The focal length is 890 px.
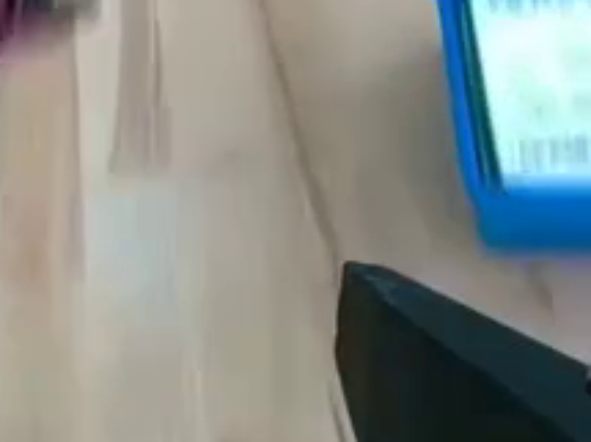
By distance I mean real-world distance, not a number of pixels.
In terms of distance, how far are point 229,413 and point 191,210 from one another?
0.311 feet

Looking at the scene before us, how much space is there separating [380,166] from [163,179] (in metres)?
0.094

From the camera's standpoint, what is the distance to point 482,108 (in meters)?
0.379

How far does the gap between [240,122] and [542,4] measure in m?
0.136

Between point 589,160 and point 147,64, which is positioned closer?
point 589,160

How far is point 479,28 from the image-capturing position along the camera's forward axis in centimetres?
39.6

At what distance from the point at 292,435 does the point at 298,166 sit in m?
0.122

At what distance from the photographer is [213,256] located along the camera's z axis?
0.377 metres

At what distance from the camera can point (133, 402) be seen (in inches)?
13.38

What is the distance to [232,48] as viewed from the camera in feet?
1.470

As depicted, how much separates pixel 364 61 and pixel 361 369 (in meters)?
0.346

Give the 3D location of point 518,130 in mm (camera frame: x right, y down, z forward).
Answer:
(81, -35, 362)

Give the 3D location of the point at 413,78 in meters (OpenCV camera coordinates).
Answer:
(0.052, -0.066, 0.430)

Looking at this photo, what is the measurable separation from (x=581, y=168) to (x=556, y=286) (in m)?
0.046

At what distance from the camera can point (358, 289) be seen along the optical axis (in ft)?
0.350

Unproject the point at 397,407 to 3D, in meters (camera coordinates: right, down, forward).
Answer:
(0.010, 0.019, 0.097)

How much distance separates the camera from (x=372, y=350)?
0.335 feet

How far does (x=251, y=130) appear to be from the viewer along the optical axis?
0.416 metres

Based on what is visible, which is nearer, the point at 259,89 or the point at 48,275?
the point at 48,275

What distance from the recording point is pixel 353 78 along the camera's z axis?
0.432m
